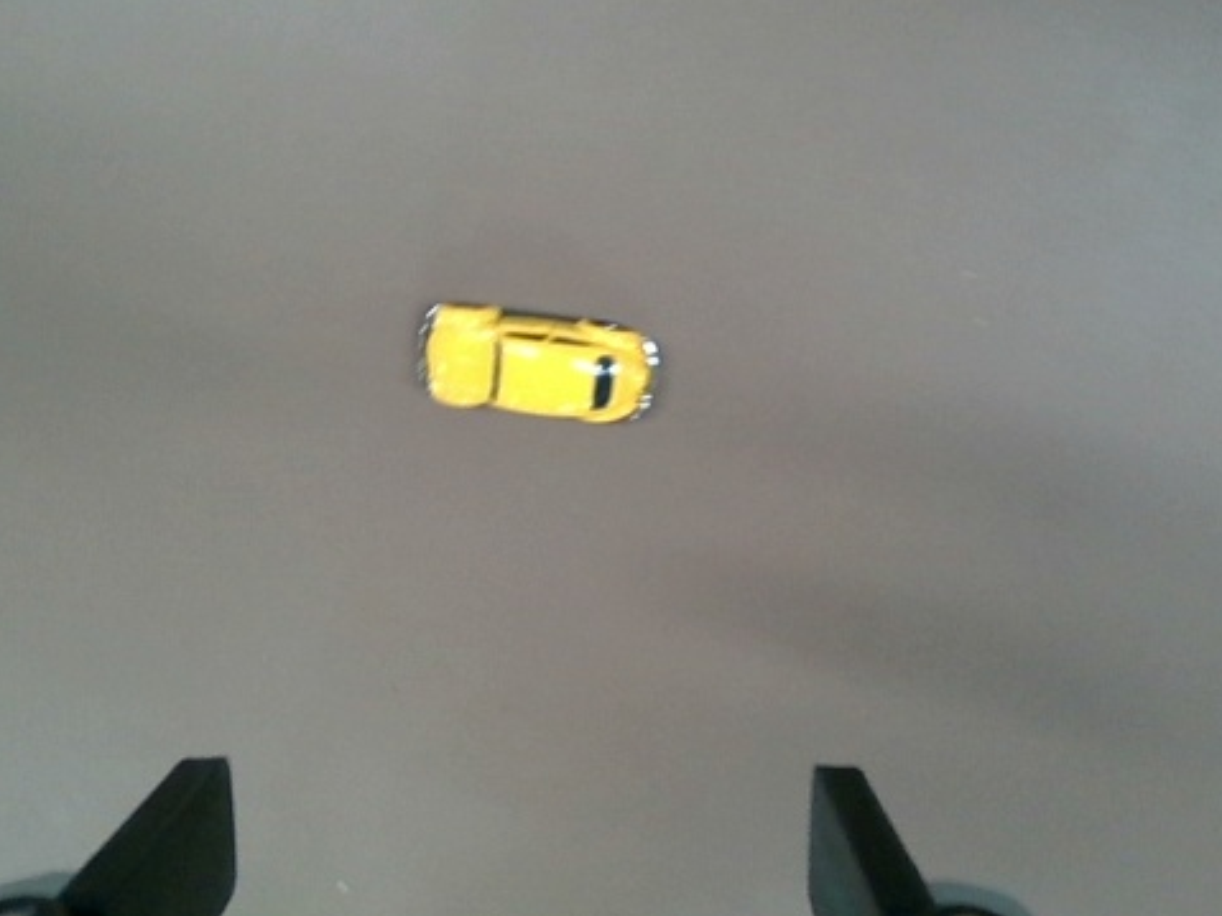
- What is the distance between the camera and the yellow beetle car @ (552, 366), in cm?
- around 44.5 centimetres
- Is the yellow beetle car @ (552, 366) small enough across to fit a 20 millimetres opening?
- no
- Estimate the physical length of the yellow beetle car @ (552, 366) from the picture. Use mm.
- around 112 millimetres
